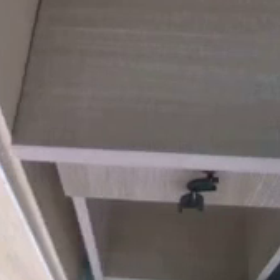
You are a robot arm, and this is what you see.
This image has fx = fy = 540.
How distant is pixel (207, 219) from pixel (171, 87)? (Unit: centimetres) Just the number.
60.1
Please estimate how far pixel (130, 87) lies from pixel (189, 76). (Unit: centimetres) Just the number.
5.4
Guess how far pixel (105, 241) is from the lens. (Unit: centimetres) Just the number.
96.1
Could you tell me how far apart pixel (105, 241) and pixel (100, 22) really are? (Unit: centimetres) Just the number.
52.1
